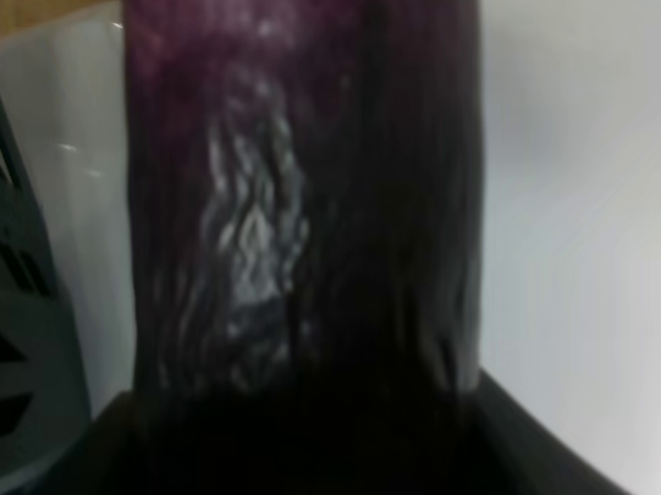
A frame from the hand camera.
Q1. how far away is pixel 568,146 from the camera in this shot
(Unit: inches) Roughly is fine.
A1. 10

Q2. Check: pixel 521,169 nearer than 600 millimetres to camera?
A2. yes

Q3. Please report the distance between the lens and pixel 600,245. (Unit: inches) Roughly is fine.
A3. 10

